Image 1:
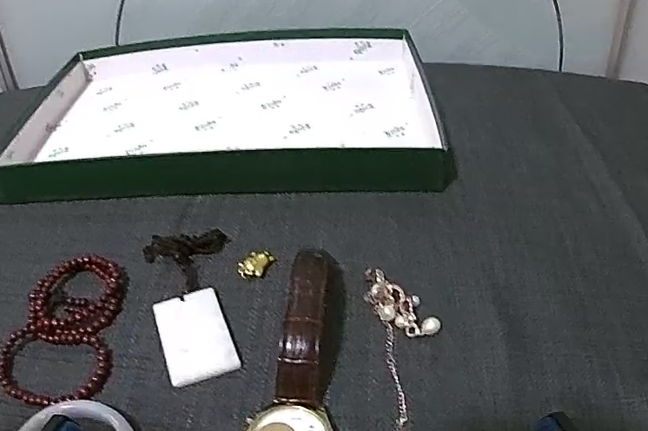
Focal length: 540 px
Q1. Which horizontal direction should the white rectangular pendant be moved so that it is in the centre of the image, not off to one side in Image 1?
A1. right

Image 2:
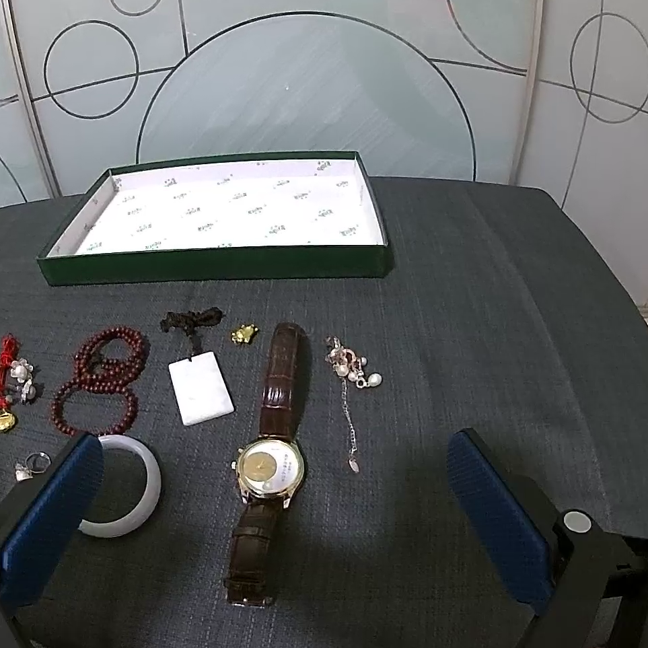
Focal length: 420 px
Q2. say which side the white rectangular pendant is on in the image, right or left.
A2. left

